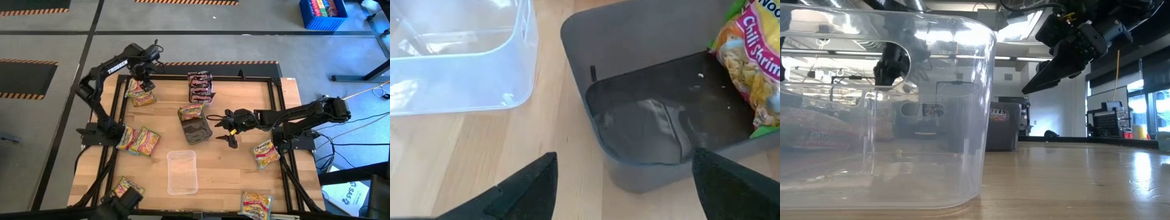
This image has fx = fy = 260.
Q1. Do you think point (723, 208) or point (445, 180) is closer to the camera?
A1. point (723, 208)

Q2. Compare the depth of point (663, 96) and point (397, 23). Which is farther?
A2. point (397, 23)

Q3. In this image, is the dark grey lid seen at (662, 138) over 10 centimetres away from the camera?
A3. yes

Q4. What's the camera depth reading for point (401, 211)?
A4. 21.8 centimetres

Q5. Estimate the distance between the camera and point (584, 50).
A5. 24.2 centimetres

Q6. Where along the depth axis is point (592, 104), counting from the camera?
A6. 26.1 centimetres

Q7. How far is the dark grey lid seen at (662, 138) away from point (663, 96)?
A7. 4.8 centimetres

